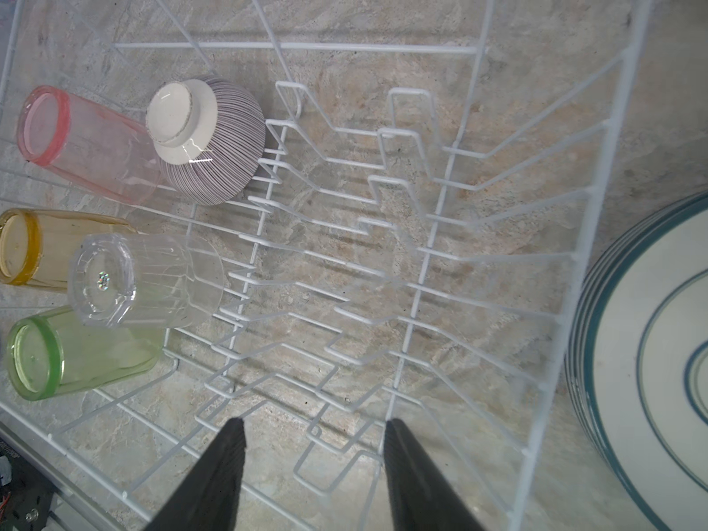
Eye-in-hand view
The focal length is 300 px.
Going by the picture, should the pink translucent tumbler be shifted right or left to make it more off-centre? Left
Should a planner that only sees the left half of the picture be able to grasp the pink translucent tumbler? Yes
